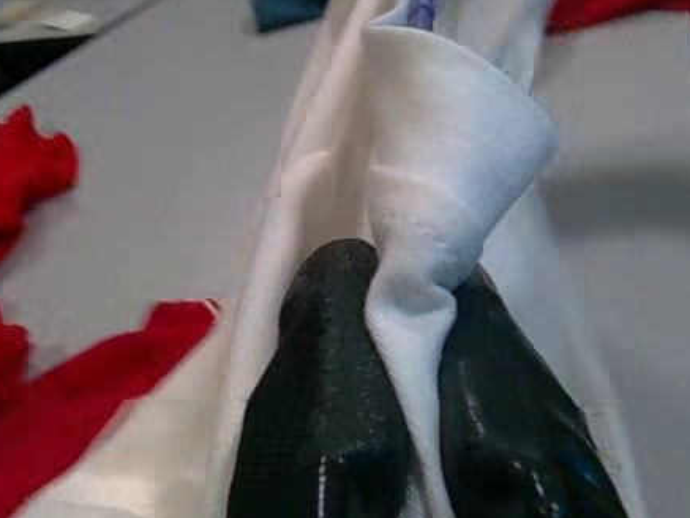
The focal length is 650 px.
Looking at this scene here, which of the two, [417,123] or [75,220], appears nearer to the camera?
[417,123]

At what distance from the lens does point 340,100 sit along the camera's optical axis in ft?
0.398

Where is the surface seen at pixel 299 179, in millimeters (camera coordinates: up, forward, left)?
(15, 118, 9)

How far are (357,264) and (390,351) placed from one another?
1.2 centimetres

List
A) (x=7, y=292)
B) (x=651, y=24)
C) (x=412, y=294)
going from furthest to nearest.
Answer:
(x=651, y=24)
(x=7, y=292)
(x=412, y=294)

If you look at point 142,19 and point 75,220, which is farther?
point 142,19

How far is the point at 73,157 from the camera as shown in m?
0.548

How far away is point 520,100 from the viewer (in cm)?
6.9

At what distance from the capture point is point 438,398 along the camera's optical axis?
0.062 m

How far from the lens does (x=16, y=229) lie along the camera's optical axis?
18.14 inches

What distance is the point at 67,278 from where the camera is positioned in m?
0.418

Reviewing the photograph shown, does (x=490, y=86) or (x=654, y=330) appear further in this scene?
(x=654, y=330)

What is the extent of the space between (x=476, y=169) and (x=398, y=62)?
1.6 cm

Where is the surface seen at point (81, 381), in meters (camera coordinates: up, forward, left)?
(-0.060, 0.318, 0.131)

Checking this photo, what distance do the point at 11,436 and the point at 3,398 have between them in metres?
0.035

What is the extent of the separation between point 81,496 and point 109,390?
83 mm

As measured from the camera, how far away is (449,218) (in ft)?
0.218

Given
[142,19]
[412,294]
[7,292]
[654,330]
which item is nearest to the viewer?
[412,294]

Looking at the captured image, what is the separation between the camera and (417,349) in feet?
0.207

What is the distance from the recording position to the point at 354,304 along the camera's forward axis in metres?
0.066

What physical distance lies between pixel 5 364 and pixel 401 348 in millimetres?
316

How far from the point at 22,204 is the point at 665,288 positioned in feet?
1.416

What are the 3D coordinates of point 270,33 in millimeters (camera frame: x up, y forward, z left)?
(260, 721, 86)
